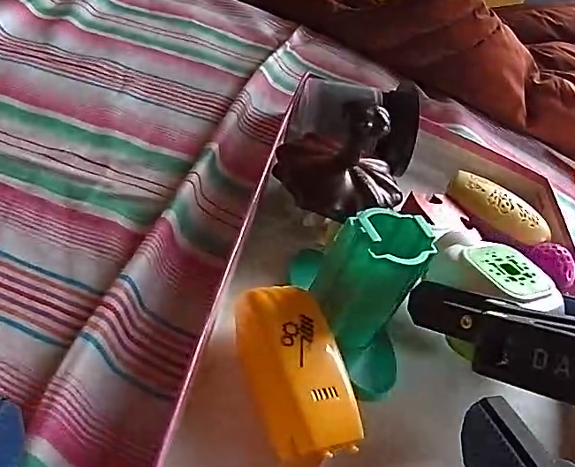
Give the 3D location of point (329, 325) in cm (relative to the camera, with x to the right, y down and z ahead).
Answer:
(1.6, 3.5, 20.8)

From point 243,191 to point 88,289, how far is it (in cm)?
10.0

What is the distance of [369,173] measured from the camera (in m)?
0.258

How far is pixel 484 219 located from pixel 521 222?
0.024m

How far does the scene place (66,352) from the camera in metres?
0.183

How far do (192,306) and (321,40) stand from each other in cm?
33.8

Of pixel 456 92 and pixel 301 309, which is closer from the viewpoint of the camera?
pixel 301 309

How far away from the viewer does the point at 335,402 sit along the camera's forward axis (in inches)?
6.57

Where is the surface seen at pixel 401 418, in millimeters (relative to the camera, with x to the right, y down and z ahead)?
(47, 74, 206)

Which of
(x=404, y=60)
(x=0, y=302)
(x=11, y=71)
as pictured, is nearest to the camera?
(x=0, y=302)

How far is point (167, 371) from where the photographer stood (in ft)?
0.621

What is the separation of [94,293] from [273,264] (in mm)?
81

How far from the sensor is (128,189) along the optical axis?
0.841 feet

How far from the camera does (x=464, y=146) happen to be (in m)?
0.353

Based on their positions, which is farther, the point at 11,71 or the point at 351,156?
the point at 11,71

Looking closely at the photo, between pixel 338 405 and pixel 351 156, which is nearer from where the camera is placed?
pixel 338 405

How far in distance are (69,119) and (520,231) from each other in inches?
10.59

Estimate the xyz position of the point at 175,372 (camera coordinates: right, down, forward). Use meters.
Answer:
(-0.040, 0.051, 0.190)

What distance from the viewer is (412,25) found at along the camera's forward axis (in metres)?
0.440

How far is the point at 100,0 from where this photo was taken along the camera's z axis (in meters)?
0.404

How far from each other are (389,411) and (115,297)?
0.116m

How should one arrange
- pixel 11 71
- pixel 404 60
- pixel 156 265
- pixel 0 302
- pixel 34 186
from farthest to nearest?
pixel 404 60 → pixel 11 71 → pixel 34 186 → pixel 156 265 → pixel 0 302

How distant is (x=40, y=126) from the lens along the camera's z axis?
10.73 inches
